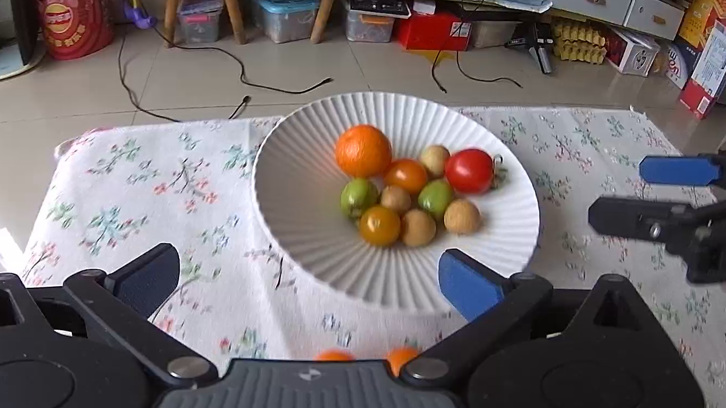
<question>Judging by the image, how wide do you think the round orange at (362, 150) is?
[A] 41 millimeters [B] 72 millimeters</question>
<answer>[A]</answer>
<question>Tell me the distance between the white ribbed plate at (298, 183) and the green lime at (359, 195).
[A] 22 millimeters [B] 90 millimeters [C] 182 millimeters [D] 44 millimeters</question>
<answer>[D]</answer>
